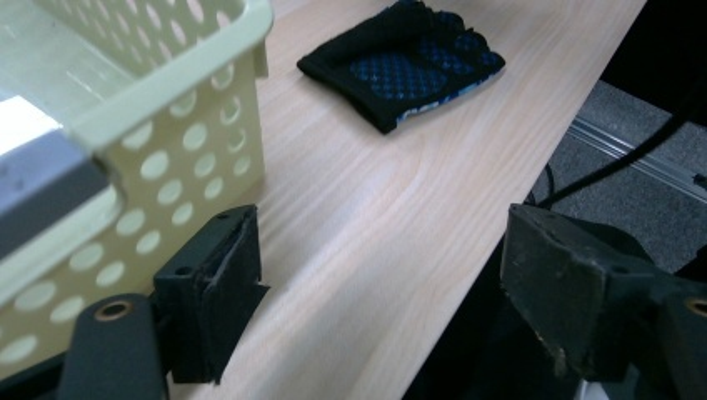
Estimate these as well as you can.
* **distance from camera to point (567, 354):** 0.072 m
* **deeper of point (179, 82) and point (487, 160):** point (487, 160)
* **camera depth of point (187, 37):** 0.138 m
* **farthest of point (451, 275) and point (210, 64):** point (451, 275)
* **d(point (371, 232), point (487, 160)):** 0.079 m
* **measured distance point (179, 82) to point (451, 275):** 0.124 m
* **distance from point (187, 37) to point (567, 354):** 0.156 m
